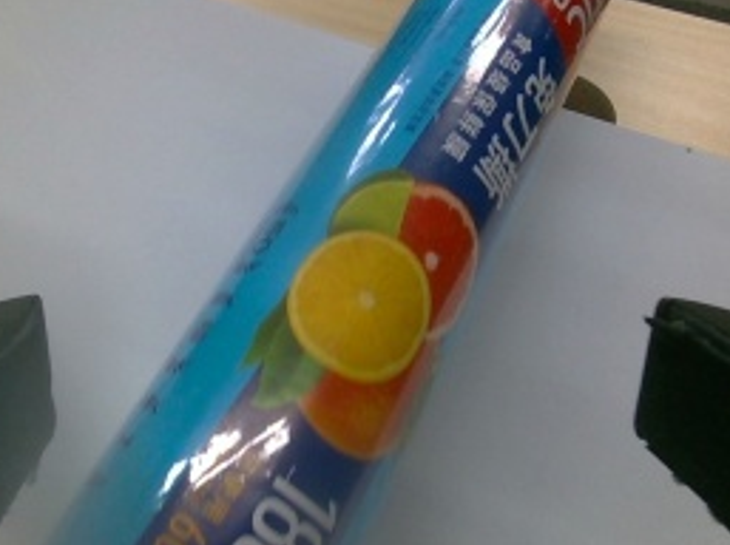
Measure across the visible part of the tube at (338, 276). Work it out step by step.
Physical size ≈ 4.8 cm
Edges: (264, 227), (441, 345)
Size in the image = sqrt((441 - 264)^2 + (345 - 227)^2) = 213 px
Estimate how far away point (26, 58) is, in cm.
24.6
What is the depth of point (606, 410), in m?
0.170
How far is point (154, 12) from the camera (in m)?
0.255
